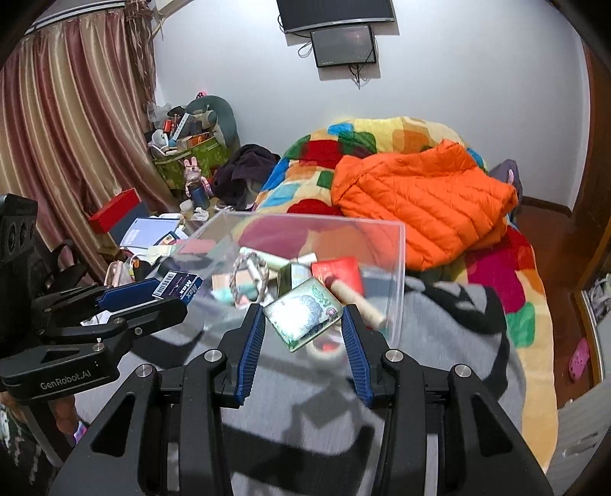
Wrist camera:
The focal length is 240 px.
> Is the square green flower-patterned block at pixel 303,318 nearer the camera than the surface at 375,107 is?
yep
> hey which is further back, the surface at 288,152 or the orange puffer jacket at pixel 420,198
the surface at 288,152
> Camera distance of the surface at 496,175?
117.0 cm
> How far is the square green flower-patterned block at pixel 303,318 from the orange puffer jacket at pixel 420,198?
44.8 cm
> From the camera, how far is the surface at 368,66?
114.7 cm
